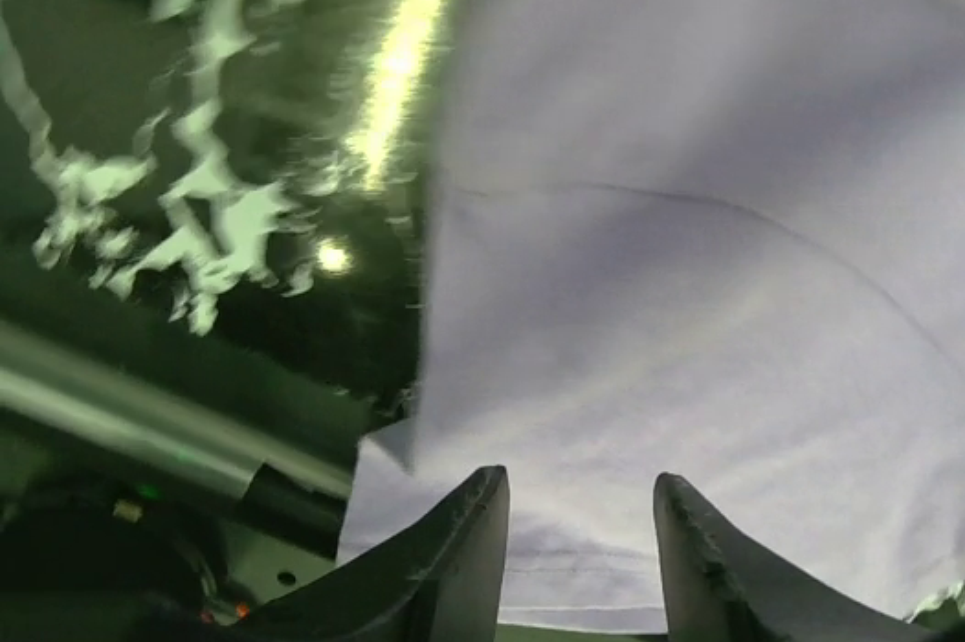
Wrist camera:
forward TCP travel left to the cloth seen at (x=800, y=235): 3 inches.
left/right shift for the cloth seen at (x=800, y=235): 2 inches right.
